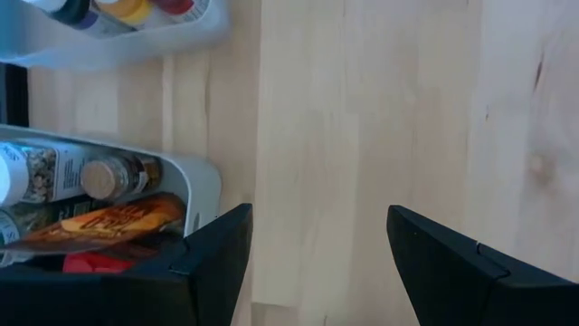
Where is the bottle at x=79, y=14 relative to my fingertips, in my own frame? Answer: Left by 0.162m, up by 0.086m, forward by 0.133m
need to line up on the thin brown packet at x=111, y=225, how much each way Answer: Left by 0.139m, down by 0.056m
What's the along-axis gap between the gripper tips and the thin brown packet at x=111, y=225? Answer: ~0.083m
